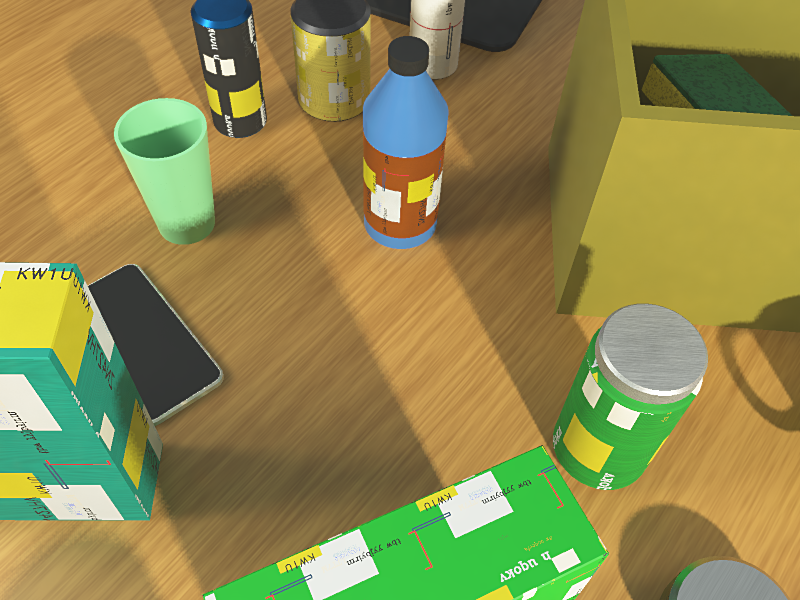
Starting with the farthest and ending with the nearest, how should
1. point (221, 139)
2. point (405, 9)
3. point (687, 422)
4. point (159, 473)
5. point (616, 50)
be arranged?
point (405, 9)
point (221, 139)
point (687, 422)
point (159, 473)
point (616, 50)

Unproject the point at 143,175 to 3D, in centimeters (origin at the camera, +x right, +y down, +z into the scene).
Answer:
(-20.2, -9.8, 64.0)

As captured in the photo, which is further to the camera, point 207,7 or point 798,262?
point 207,7

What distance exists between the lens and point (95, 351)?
459 millimetres

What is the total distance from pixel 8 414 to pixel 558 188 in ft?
1.588

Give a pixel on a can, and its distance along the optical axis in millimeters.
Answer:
[230, 65], 724 millimeters

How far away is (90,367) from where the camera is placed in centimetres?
45.1

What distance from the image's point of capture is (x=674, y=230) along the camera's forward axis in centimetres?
59.4

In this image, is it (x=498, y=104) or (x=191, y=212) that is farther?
(x=498, y=104)

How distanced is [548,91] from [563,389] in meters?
0.358

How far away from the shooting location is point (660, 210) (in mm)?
577

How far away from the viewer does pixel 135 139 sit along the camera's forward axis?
0.668 meters

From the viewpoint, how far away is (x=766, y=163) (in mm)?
534

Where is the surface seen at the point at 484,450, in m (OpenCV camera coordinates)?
(0.064, 0.114, 0.615)

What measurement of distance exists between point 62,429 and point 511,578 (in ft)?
0.868

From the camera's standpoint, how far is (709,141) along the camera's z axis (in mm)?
522

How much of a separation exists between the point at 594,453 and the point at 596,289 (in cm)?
15.5

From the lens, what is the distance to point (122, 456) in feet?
1.674
